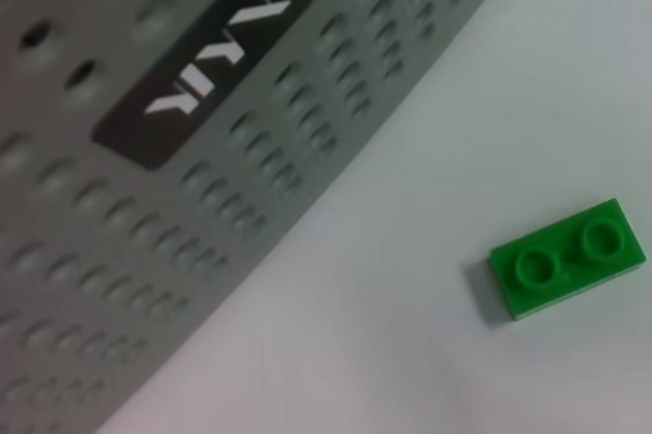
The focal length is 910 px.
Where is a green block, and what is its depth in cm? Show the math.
Location: (580, 253)
Edge pixels: (501, 286), (631, 230)
Size in pixels = sqrt((631 - 501)^2 + (286 - 230)^2) = 142 px
Physical size: about 3.1 cm
Depth = focal length * physical size / size in pixels = 910 * 3.1 / 142 = 19.9 cm
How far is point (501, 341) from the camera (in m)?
0.206
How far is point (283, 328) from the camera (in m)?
0.208
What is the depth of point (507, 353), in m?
0.205
